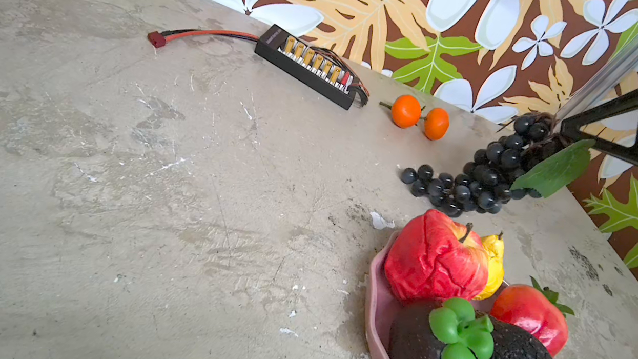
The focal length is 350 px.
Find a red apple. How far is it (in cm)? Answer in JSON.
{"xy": [438, 256], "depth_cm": 24.5}
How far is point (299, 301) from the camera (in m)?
0.249
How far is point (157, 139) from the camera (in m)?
0.277
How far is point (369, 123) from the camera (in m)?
0.465
